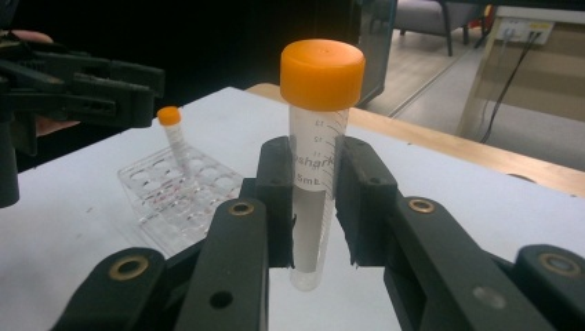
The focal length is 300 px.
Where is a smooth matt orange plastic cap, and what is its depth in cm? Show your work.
Location: (322, 62)
Opposite edges: (281, 70), (362, 80)
Size in the image = √((362 − 281)² + (80 − 70)²) = 82 px
Actual size ≈ 1.8 cm
Depth = focal length × actual size / size in the image = 300 × 1.8 / 82 = 6.6 cm
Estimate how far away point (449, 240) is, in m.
0.06
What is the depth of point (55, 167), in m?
0.42
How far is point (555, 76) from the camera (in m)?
1.20
